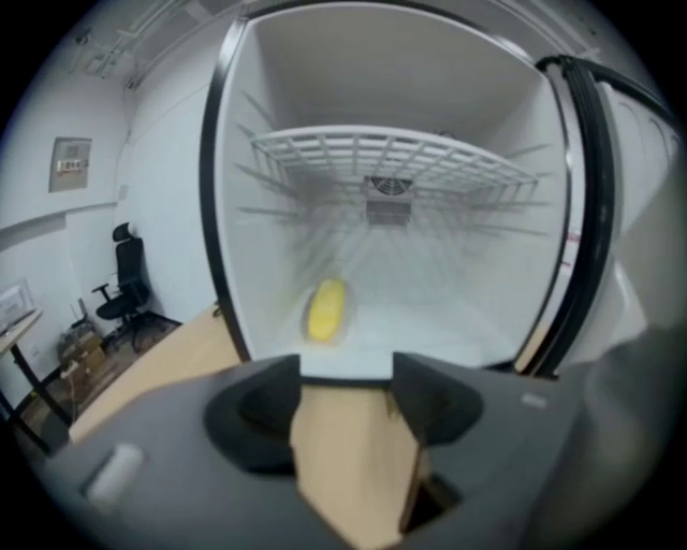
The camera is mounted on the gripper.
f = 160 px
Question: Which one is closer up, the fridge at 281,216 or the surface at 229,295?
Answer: The surface at 229,295

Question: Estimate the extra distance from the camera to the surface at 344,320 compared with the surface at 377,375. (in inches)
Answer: 4 in

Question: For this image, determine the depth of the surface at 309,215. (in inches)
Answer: 12 in

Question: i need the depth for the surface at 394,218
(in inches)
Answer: 12 in

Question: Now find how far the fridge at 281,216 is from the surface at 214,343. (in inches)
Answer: 11 in

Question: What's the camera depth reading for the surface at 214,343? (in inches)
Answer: 10 in

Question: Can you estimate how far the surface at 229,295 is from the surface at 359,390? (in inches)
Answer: 8 in

